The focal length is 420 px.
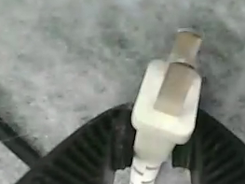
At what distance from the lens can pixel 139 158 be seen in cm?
11.7

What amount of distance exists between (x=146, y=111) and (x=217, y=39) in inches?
0.99

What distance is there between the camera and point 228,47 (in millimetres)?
104

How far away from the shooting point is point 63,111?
4.82 inches

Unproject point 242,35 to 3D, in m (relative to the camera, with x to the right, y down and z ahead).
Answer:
(0.030, -0.014, 0.102)

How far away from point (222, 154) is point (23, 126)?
0.06m

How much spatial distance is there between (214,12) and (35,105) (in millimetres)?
56

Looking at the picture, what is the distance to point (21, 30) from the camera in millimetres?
110

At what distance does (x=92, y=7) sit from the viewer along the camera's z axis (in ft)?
0.34

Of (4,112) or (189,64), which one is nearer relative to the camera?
(189,64)

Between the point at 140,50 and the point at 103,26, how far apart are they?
1.1cm

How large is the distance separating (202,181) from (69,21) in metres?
0.05

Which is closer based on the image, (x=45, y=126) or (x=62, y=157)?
(x=62, y=157)

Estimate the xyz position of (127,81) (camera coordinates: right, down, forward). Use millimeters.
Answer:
(1, -3, 114)

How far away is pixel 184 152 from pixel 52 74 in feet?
0.13

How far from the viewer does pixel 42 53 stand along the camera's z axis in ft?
0.37

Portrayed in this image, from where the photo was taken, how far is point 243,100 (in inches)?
4.41

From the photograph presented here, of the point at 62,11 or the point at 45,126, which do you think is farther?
the point at 45,126

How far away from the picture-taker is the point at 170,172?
5.10 inches

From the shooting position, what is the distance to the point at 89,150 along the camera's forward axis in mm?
106

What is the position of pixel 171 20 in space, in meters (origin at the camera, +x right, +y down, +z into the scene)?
(0.012, -0.018, 0.102)
